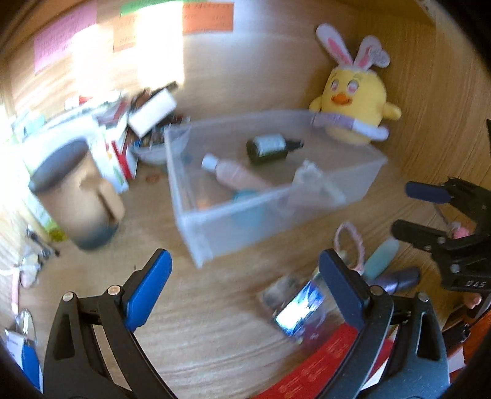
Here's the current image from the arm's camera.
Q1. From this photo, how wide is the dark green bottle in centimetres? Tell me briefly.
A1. Somewhere near 3.9 centimeters.

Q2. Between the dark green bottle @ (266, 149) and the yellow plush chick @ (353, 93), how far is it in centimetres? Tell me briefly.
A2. About 21.5 centimeters, straight-line.

